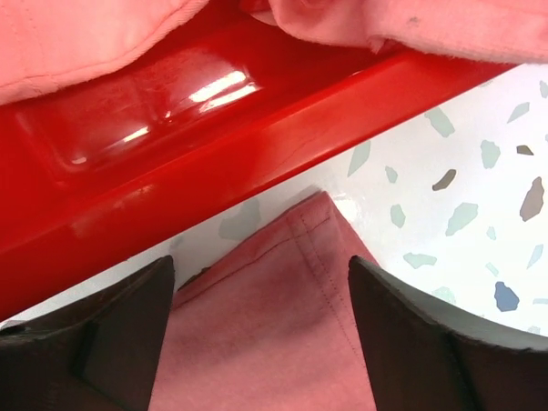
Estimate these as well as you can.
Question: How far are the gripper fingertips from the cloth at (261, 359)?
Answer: 5.1 cm

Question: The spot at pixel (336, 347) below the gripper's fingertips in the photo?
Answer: yes

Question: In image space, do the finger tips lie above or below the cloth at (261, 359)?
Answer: above

